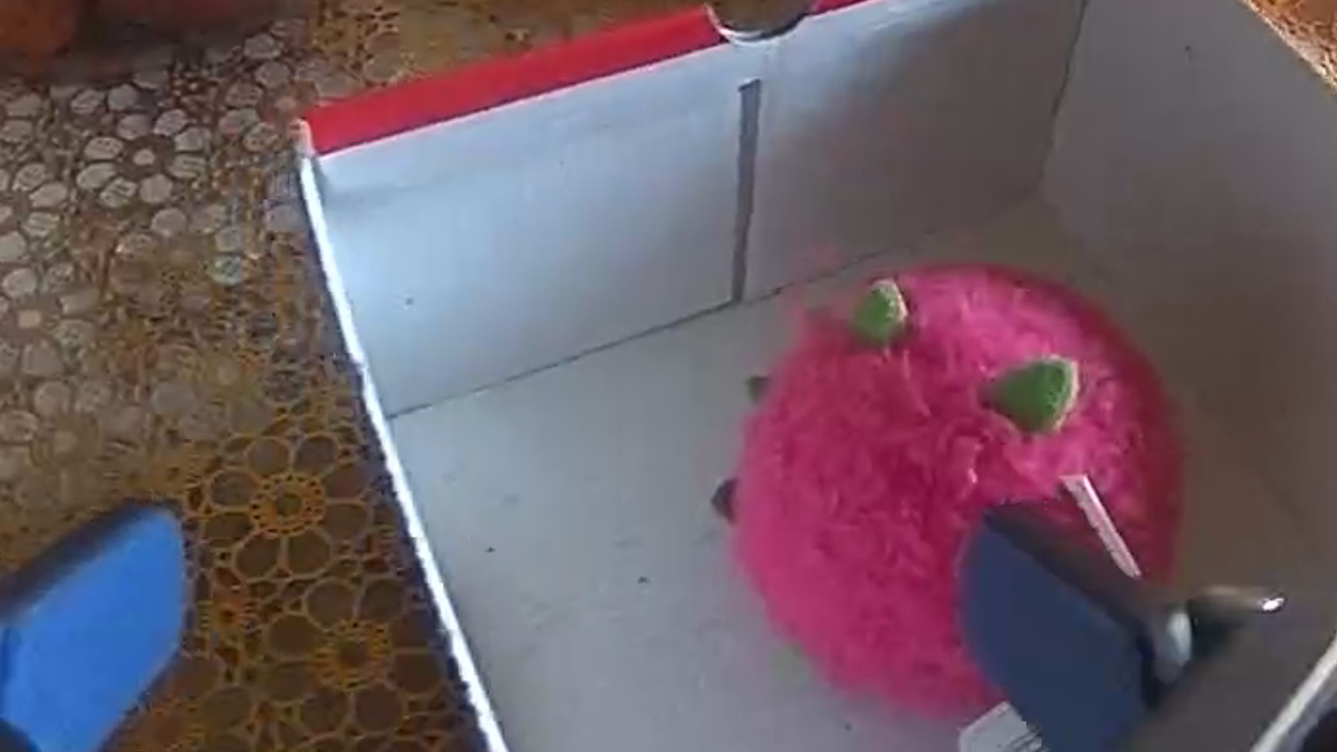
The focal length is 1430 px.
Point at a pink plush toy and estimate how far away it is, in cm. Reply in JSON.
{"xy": [925, 407], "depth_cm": 26.3}
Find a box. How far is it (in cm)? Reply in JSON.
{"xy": [564, 252], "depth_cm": 33.2}
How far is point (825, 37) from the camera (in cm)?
31.3
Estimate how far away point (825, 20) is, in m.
0.310
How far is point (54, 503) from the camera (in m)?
0.340
